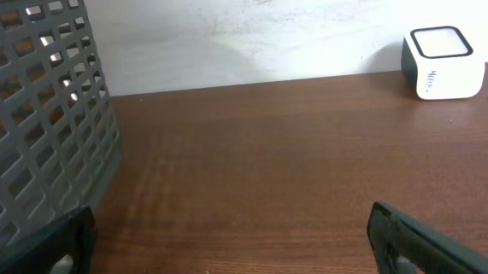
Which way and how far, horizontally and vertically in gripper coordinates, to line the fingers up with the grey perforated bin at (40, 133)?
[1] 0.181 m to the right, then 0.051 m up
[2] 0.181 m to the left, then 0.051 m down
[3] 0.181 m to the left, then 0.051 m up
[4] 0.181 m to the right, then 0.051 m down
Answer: 2
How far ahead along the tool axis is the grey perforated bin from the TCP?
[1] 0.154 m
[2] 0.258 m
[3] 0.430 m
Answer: 1
